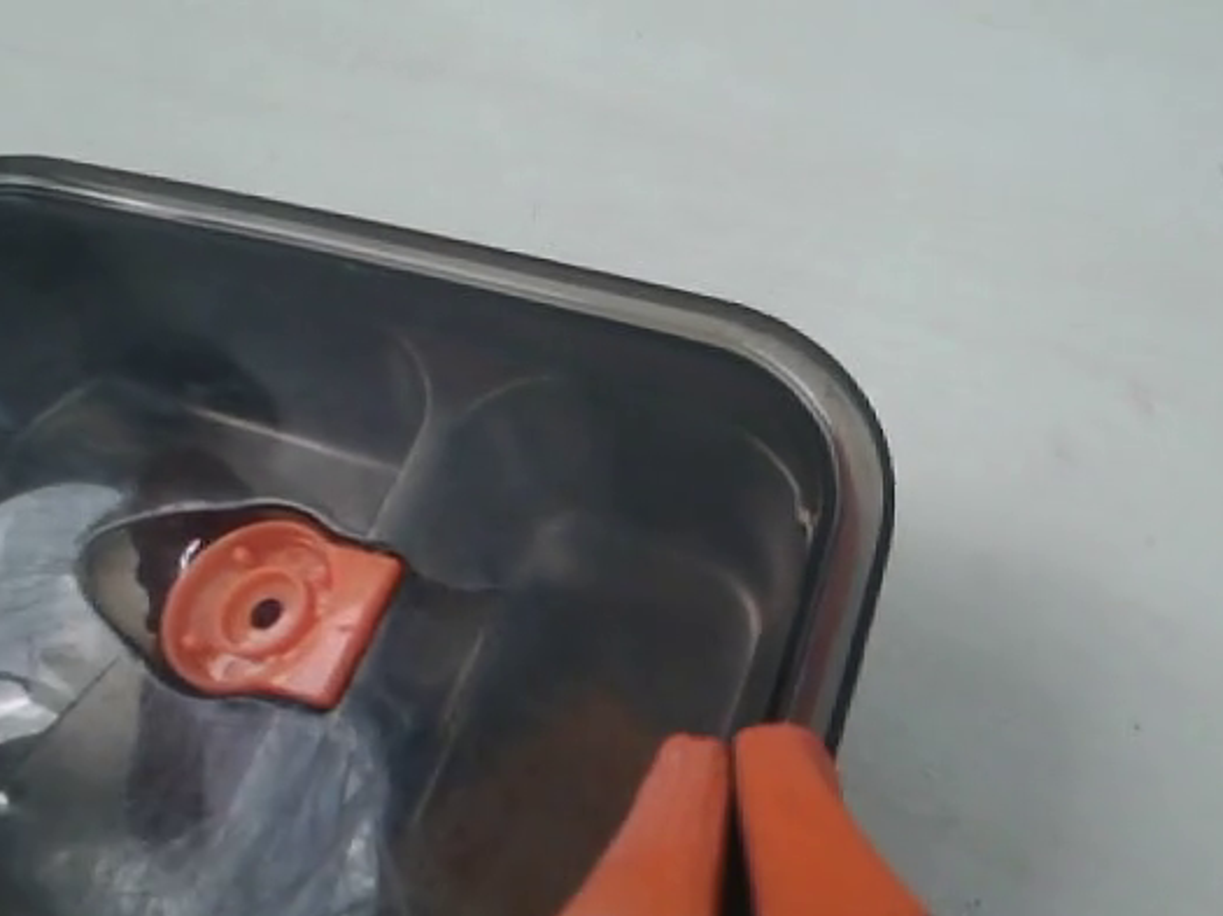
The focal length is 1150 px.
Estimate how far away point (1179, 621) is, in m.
0.267
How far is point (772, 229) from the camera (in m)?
0.311
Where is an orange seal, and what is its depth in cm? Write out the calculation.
Position in the image: (273, 611)
Edge pixels: (243, 694), (306, 526)
Apparent span = sqrt((306 - 243)^2 + (694 - 526)^2) = 179 px
Physical span ≈ 3.2 cm
Distance from the camera = focal length * physical span / apparent span = 1150 * 3.2 / 179 = 20.6 cm
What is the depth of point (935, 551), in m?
0.273
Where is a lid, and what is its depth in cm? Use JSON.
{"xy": [304, 560], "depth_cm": 21.6}
